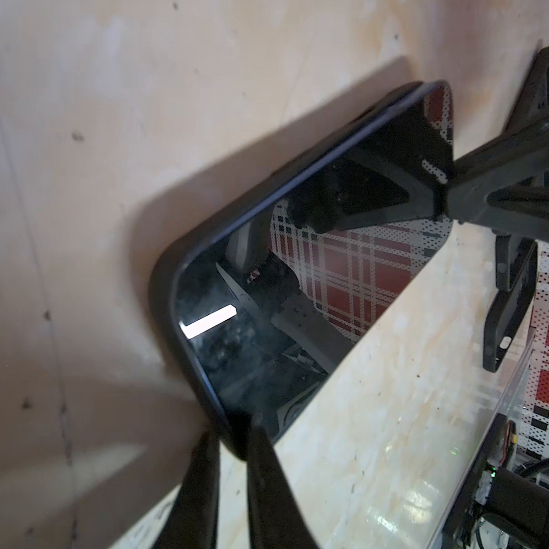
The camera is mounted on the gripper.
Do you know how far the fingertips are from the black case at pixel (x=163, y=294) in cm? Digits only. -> 5.3
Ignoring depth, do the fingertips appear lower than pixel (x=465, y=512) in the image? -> no
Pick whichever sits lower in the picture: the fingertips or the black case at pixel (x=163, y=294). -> the fingertips
